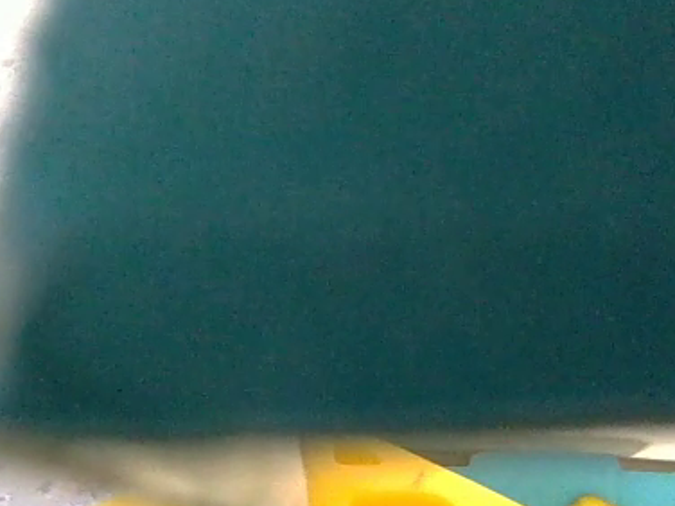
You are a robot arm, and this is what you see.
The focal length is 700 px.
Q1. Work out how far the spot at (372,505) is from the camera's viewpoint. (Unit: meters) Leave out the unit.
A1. 0.074

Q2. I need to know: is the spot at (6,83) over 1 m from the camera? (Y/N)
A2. N

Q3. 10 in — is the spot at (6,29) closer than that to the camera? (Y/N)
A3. N

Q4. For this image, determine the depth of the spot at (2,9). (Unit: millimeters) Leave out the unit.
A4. 479

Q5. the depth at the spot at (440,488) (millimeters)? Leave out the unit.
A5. 76

